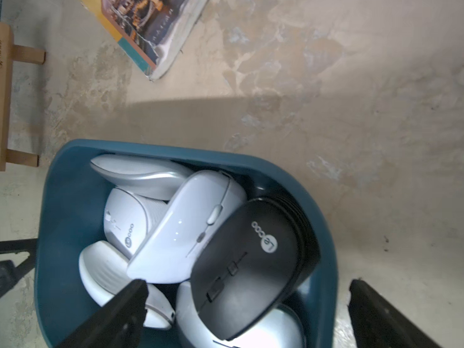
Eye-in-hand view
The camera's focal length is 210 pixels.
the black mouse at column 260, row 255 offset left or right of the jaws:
0.6 cm right.
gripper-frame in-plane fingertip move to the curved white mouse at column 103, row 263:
12.1 cm left and 5.4 cm down.
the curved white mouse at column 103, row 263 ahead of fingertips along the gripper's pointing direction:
6.3 cm.
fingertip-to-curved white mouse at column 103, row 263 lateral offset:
12.1 cm left.
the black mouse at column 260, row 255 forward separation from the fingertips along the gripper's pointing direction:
2.4 cm.
